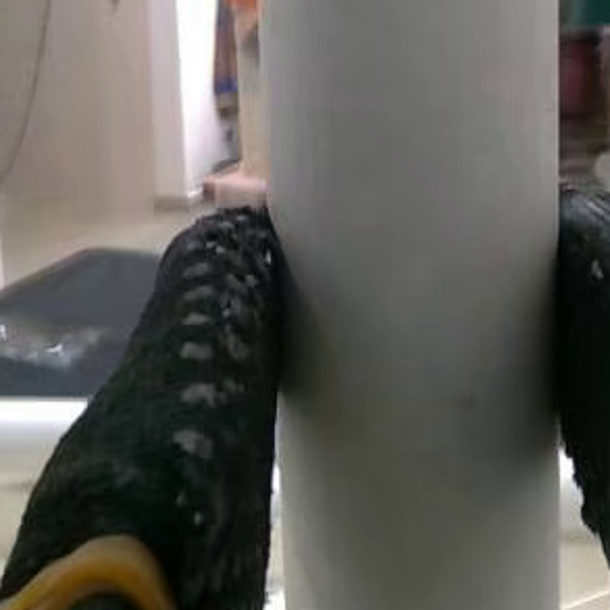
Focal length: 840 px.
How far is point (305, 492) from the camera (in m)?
0.09
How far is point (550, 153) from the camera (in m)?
0.09
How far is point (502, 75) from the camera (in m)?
0.08
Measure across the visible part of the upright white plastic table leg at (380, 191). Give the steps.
Physical size ~ 3.0 cm
Edge pixels: (272, 193), (557, 189)
Size in the image = sqrt((557 - 272)**2 + (193 - 189)**2) = 285 px
